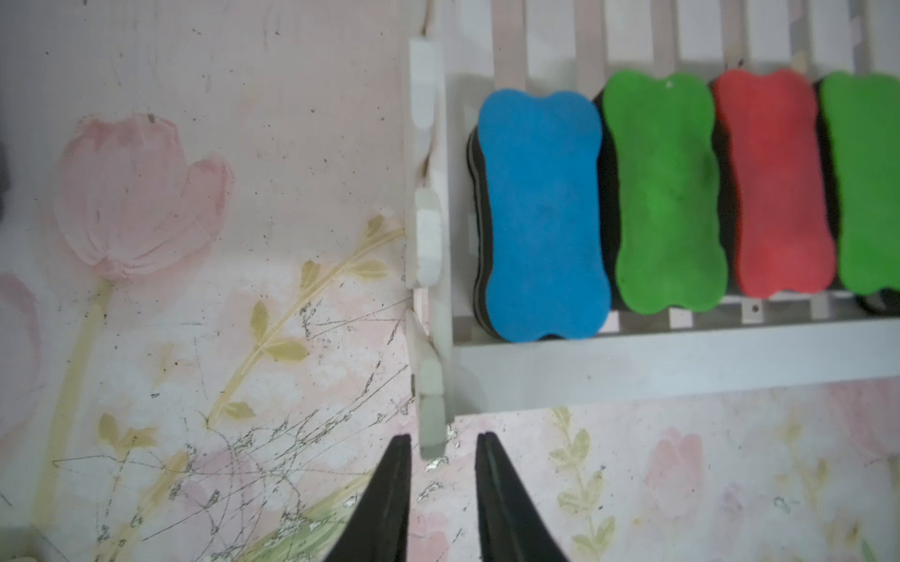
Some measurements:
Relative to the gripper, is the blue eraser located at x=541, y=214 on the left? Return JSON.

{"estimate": false}

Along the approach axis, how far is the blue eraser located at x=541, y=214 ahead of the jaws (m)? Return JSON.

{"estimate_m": 0.028}

